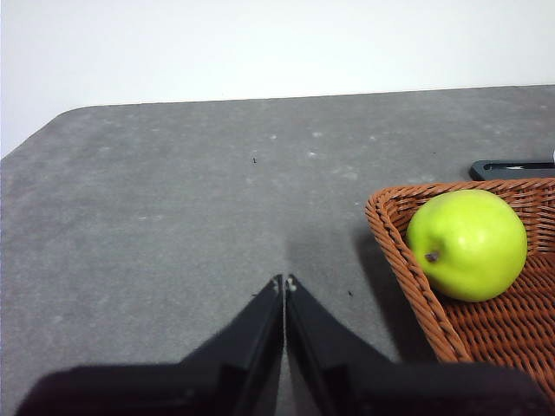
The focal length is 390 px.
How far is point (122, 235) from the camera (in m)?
0.370
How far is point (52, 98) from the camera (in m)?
0.694
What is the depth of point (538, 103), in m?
0.667
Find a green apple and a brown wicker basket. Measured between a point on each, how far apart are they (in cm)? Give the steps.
Green apple: at (466, 242), depth: about 23.4 cm
Brown wicker basket: at (507, 329), depth: about 25.0 cm
Offset across the image: about 6.6 cm
Depth offset = 25.0 - 23.4 = 1.6 cm
Distance = sqrt(offset across the image^2 + depth offset^2) = sqrt(6.6^2 + 1.6^2) = 6.8 cm
